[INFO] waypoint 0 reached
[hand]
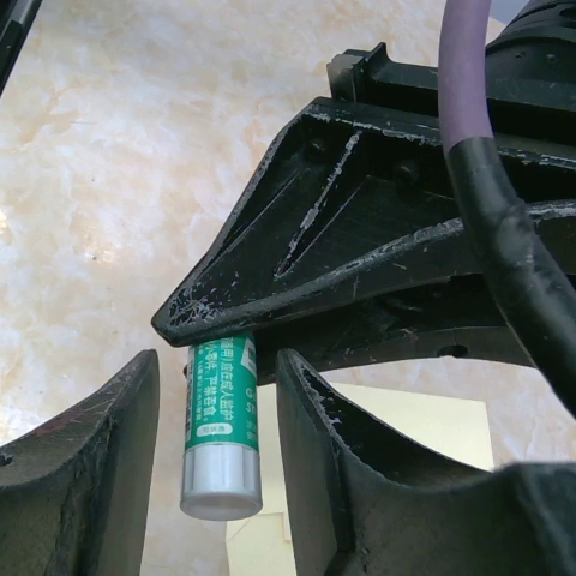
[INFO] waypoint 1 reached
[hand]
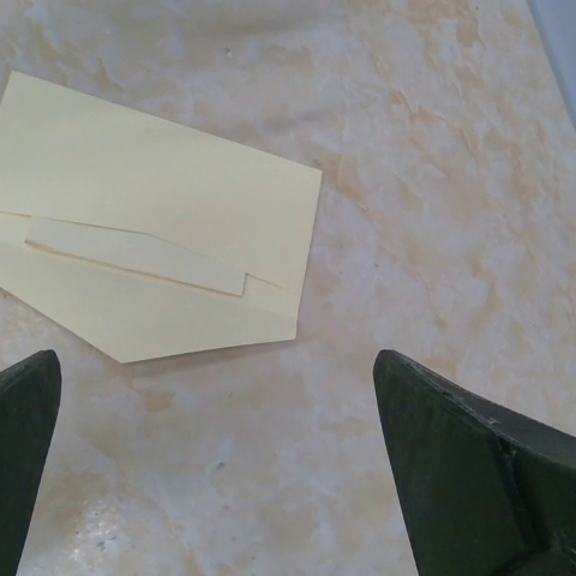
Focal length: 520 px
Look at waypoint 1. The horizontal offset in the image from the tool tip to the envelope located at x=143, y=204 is 2 inches to the left.
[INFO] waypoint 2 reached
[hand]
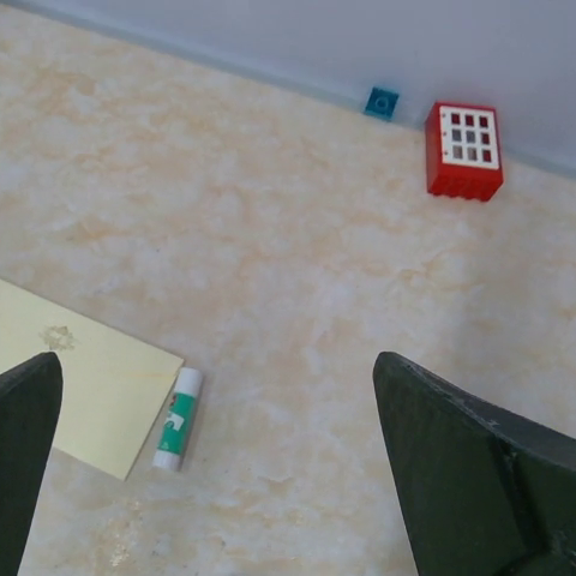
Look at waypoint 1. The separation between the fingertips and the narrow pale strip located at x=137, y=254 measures 8 inches.
